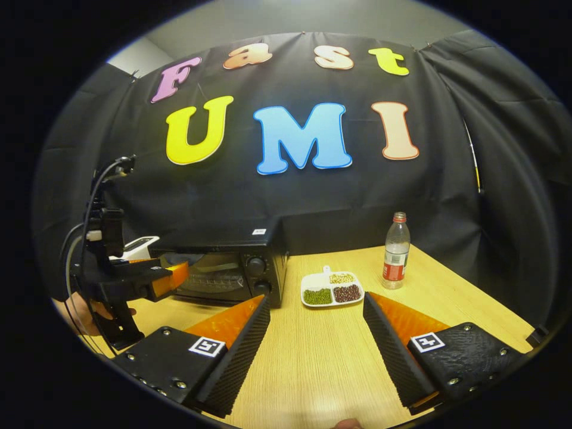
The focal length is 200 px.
Operator: Looking at this photo, what's the depth of the pale wooden table at x=316, y=357?
Robot: 9.4 inches
Operator: camera to the point at x=464, y=261 longer than camera to the point at x=416, y=273?
Robot: yes
Operator: What's the camera depth reading for the point at x=459, y=240?
Robot: 22.8 inches
Operator: Estimate depth: the point at x=404, y=93.
Robot: 22.3 inches
